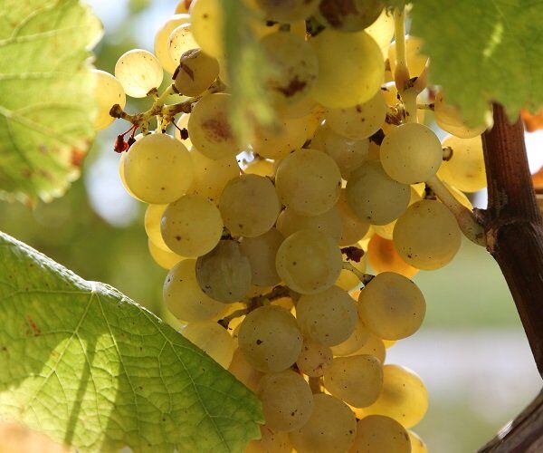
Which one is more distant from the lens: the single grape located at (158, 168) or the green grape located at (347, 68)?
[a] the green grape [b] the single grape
b
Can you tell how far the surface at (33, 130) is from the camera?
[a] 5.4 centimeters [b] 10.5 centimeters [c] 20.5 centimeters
c
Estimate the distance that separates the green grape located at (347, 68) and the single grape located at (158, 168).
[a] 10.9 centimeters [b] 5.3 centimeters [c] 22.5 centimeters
b
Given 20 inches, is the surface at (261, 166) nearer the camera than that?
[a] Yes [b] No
a
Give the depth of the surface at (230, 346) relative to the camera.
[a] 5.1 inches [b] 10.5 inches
b
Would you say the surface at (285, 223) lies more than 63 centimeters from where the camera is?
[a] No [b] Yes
a
